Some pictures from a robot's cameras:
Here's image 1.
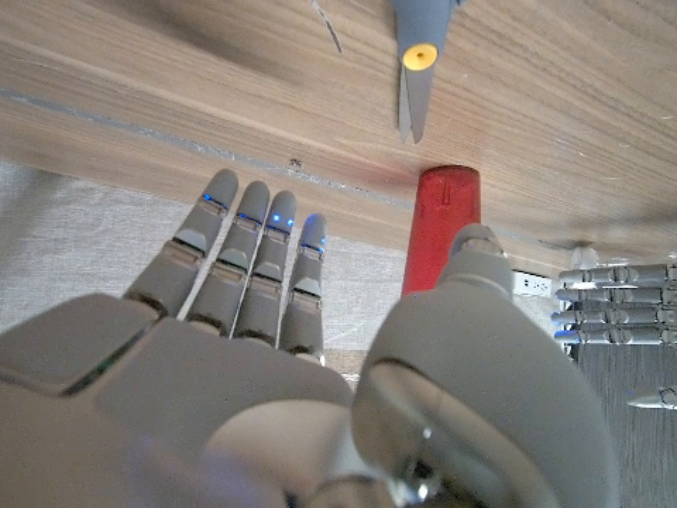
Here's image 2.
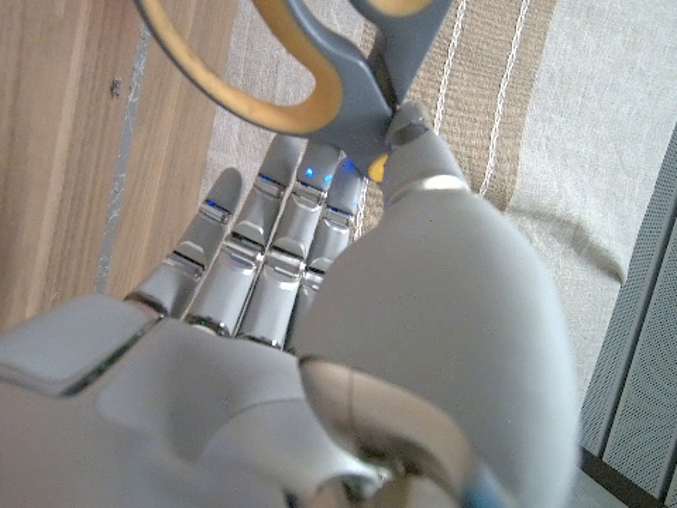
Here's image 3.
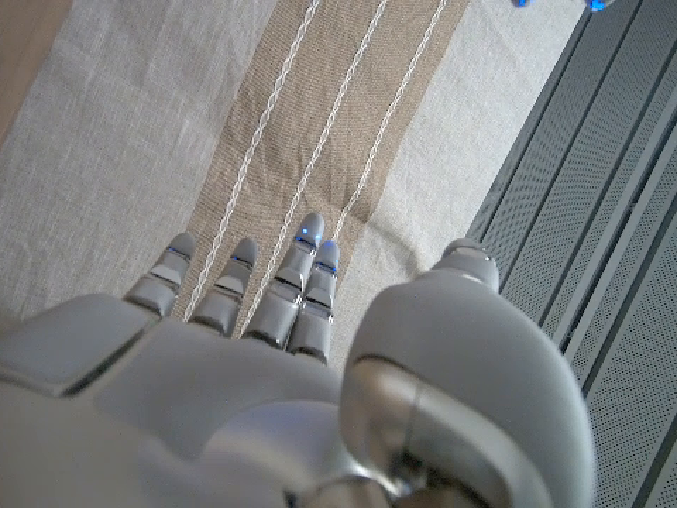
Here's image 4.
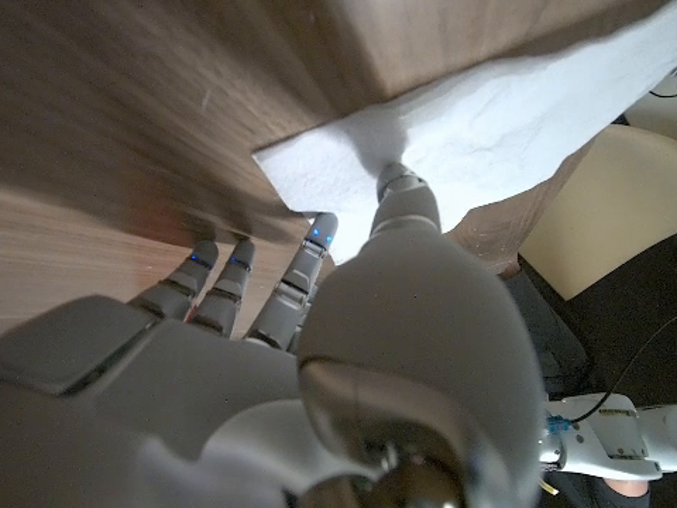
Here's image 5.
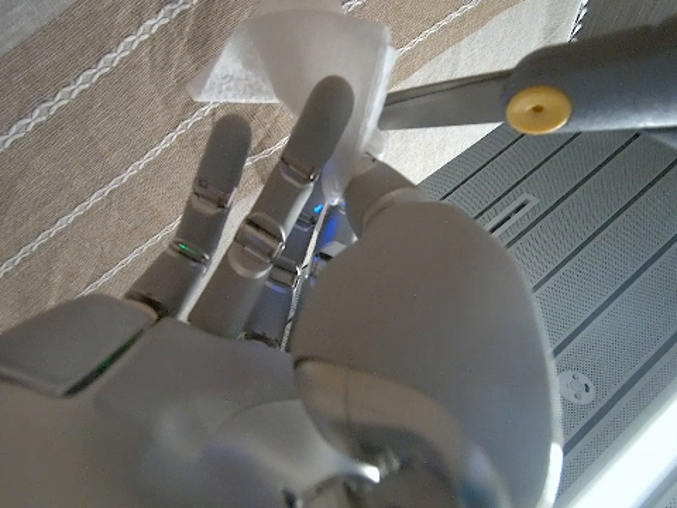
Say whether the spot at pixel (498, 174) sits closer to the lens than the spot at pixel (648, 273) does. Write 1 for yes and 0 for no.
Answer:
0
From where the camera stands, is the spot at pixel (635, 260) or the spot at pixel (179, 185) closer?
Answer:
the spot at pixel (179, 185)
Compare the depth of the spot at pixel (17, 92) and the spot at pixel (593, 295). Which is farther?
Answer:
the spot at pixel (593, 295)
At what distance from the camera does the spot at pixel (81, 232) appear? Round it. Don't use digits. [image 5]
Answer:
forty-two centimetres
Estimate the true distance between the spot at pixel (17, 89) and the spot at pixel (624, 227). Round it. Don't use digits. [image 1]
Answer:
sixty-eight centimetres
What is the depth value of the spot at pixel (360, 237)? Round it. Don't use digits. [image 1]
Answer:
sixty-eight centimetres
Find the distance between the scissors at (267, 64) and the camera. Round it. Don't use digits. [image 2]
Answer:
fifty-five centimetres
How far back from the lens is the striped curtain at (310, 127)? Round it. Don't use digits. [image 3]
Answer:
fifty-seven centimetres
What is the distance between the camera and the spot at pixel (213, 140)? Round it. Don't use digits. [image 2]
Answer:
fifty-four centimetres
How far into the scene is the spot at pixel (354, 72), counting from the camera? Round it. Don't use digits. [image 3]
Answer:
fifty-nine centimetres
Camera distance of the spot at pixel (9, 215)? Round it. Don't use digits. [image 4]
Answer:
eight centimetres
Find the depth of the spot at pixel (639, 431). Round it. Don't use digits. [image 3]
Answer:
ninety-six centimetres
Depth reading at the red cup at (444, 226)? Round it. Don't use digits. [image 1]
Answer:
thirty-one centimetres
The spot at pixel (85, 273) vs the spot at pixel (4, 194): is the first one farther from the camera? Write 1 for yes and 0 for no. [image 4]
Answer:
1
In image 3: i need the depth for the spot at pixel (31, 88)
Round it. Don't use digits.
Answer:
thirty-eight centimetres
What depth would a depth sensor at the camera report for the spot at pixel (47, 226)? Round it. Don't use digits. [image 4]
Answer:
nine centimetres
